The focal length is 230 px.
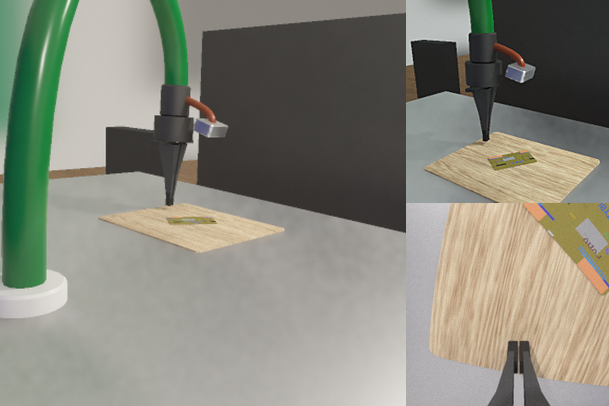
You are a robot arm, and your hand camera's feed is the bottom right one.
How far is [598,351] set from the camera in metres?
0.17

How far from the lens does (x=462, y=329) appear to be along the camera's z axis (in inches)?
6.56

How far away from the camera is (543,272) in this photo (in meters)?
0.15

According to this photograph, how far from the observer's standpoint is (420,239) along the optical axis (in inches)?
5.86

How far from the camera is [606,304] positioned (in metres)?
0.16

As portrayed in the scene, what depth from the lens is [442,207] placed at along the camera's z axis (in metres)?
0.14

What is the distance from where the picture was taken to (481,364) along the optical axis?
17.6cm
